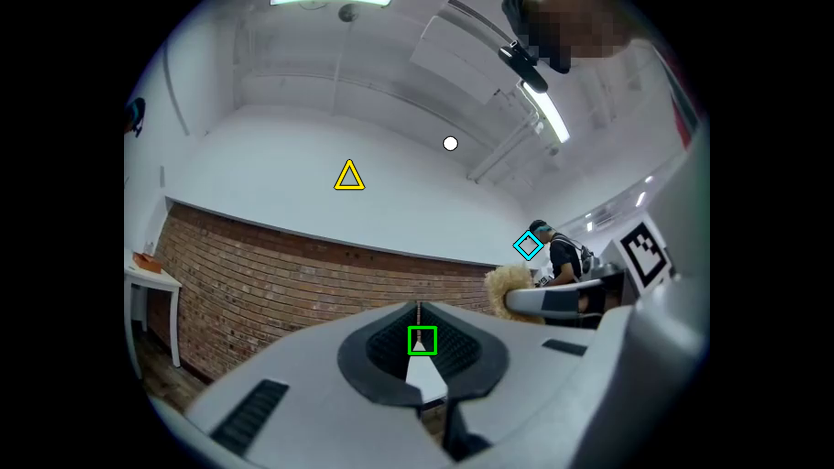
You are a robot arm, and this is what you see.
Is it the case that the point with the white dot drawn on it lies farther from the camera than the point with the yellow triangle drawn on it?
yes
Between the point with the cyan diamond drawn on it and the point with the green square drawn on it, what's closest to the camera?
the point with the green square drawn on it
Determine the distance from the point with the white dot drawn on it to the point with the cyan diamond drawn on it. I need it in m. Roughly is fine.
2.4 m
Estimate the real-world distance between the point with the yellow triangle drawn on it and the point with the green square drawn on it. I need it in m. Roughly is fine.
1.4 m
